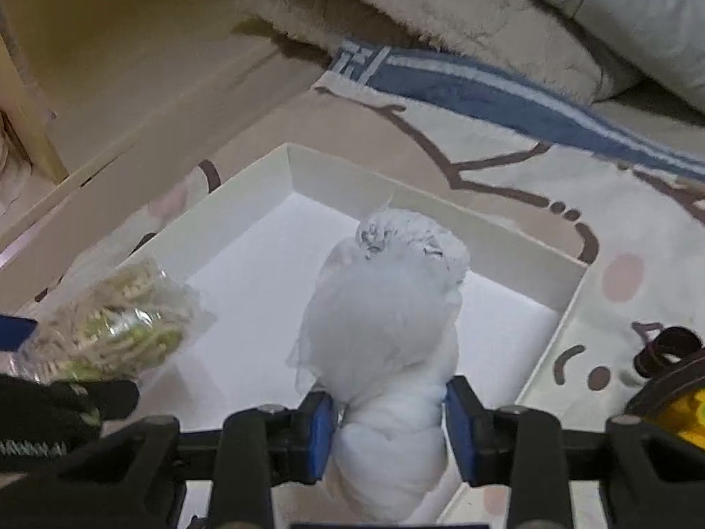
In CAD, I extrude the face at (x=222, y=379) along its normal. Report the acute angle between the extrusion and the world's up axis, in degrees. 6°.
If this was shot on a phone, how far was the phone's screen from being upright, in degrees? 49°.
